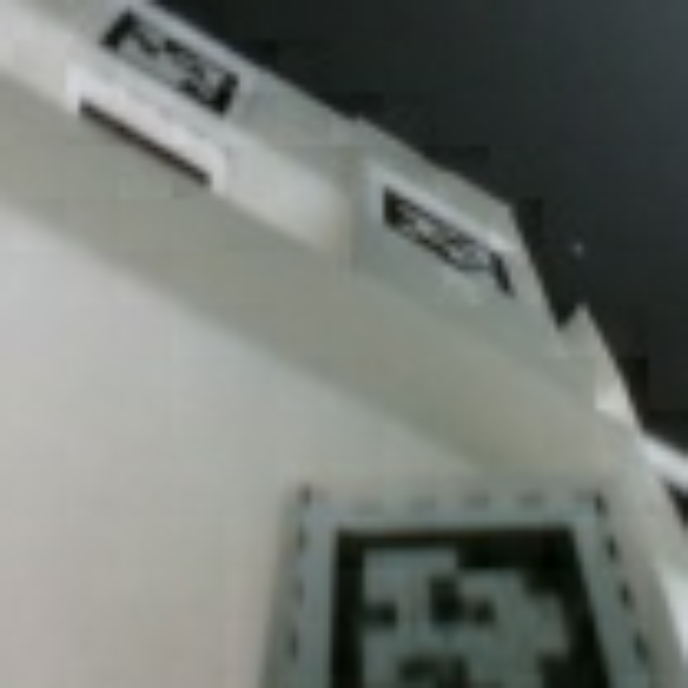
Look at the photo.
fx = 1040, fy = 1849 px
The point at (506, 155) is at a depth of 7.4 inches.
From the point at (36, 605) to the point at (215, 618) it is 0.6 inches.
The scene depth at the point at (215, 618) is 3.8 inches.
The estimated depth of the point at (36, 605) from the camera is 3.8 inches.
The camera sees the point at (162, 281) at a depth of 3.7 inches.
